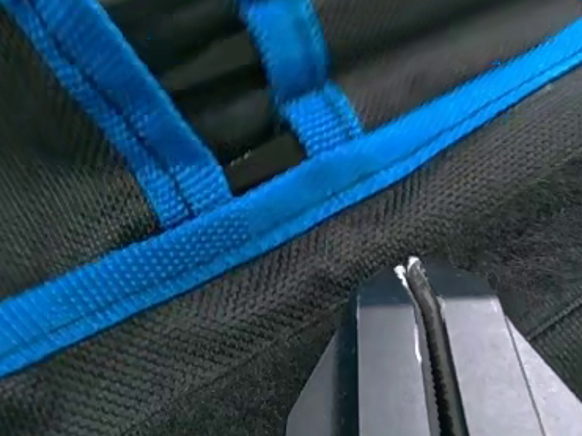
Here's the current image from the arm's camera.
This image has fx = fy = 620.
camera-to-point (280,406) distance	0.084 m
depth reading for point (321,210)	0.102 m
distance camera to point (104,321)	0.092 m
depth of point (450,178)	0.104 m
distance from camera to point (228,329)	0.091 m
point (30,162) camera distance	0.101 m
distance camera to point (302,183)	0.103 m
